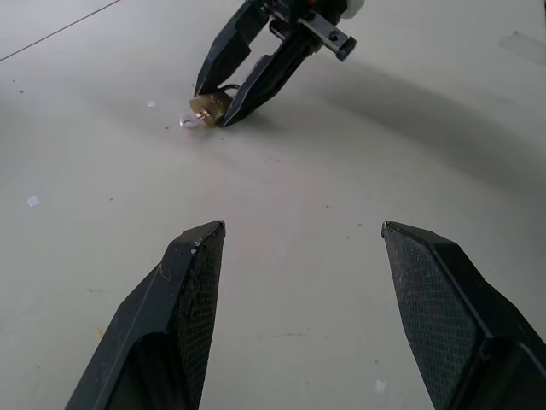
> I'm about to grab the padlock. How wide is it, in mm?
23 millimetres
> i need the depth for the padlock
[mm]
232 millimetres
